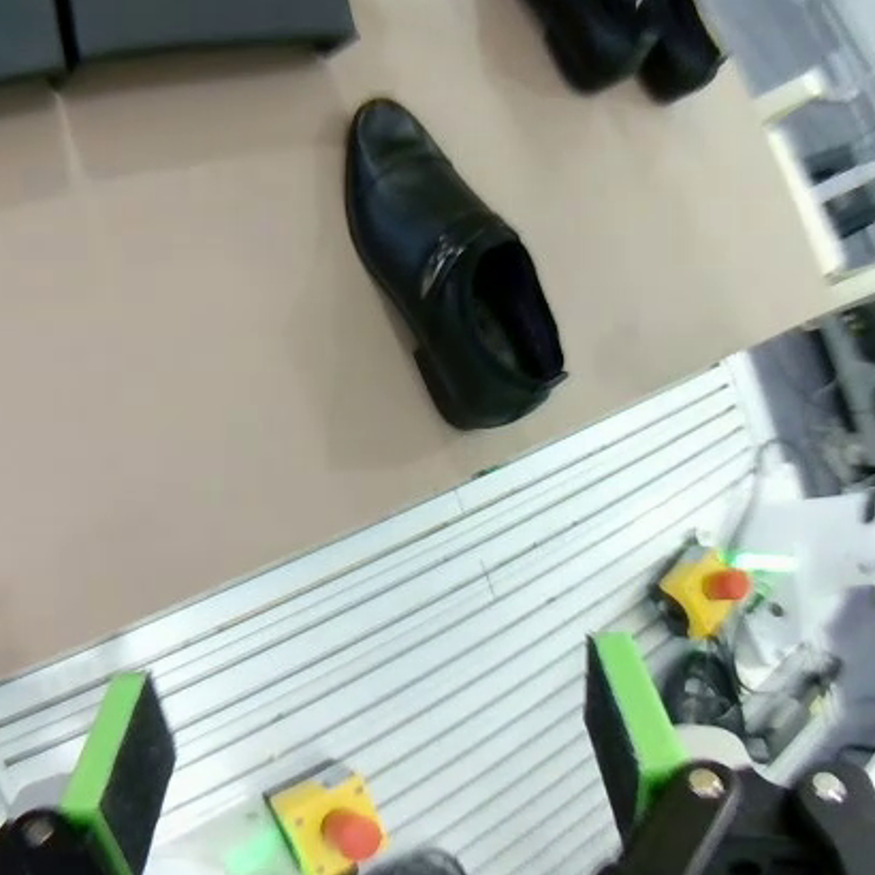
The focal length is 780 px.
Exceeds 20 cm in width: the shoe at <453, 267>? Yes or no? no
Estimate depth: the shoe at <453, 267>. (Unit: cm) Roughly is fine. approximately 51 cm
